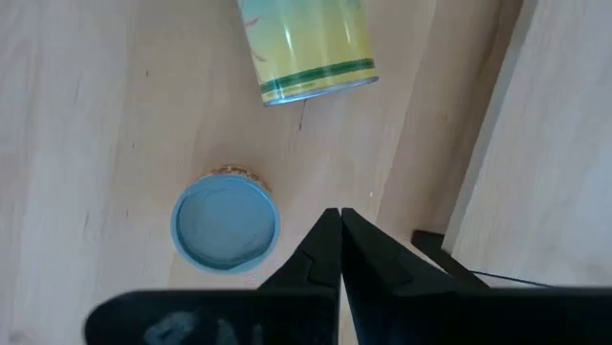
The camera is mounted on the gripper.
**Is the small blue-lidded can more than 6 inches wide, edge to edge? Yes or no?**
no

